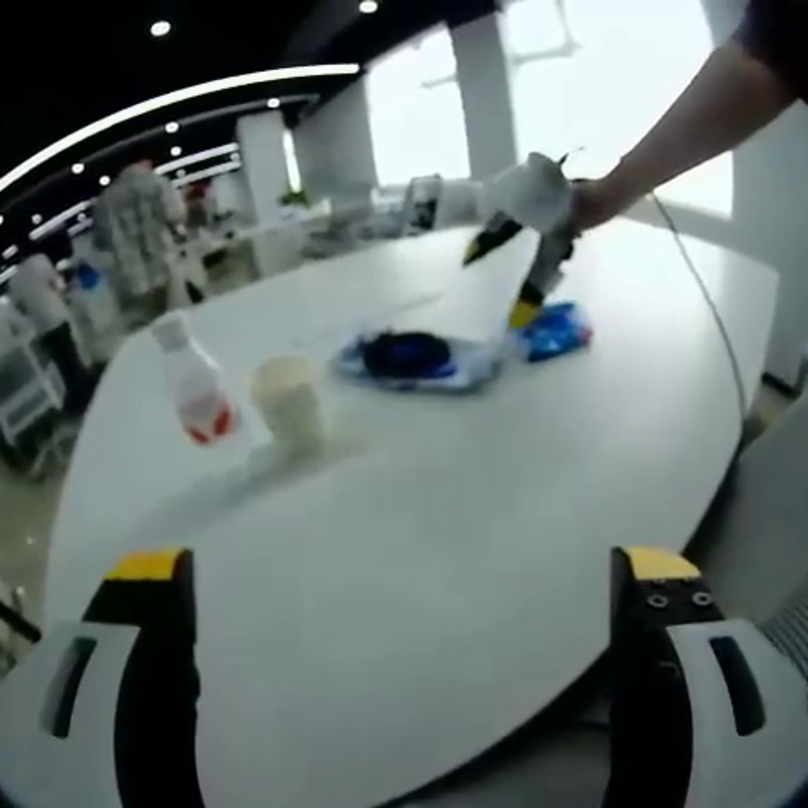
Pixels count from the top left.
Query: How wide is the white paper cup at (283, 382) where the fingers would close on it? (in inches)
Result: 2.2 in
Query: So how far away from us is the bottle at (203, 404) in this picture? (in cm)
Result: 27.4 cm
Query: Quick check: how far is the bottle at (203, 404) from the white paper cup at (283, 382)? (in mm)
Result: 78 mm
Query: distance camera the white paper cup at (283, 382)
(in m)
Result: 0.321 m
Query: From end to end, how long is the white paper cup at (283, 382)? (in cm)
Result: 9.8 cm
